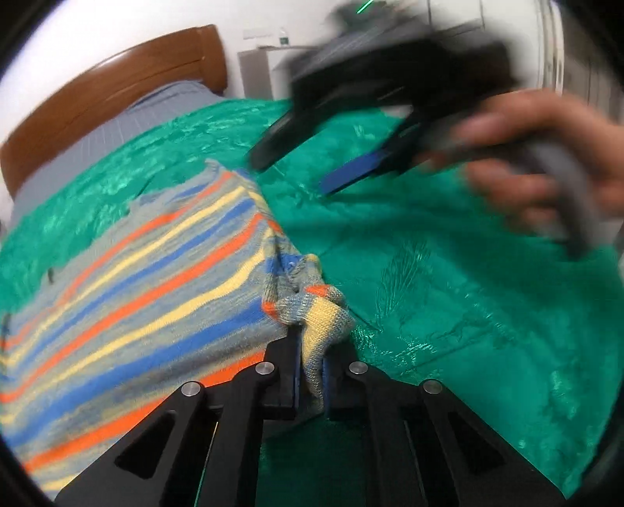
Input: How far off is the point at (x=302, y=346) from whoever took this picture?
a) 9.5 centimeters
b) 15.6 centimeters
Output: a
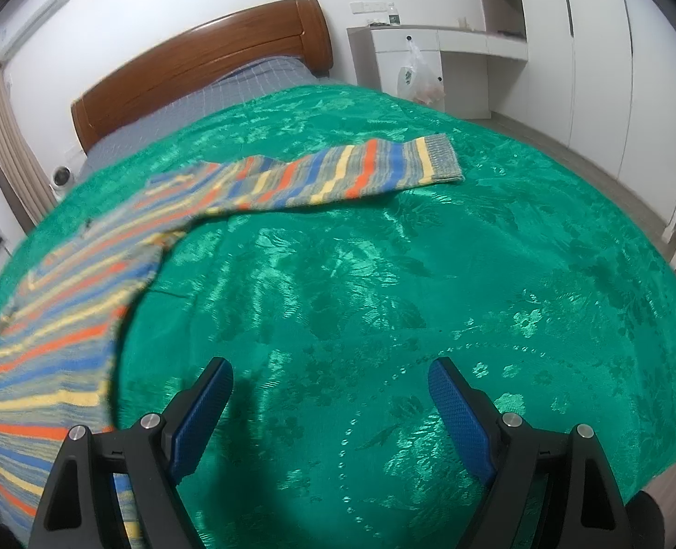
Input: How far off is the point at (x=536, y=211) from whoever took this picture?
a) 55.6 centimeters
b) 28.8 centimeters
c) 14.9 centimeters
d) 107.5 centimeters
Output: c
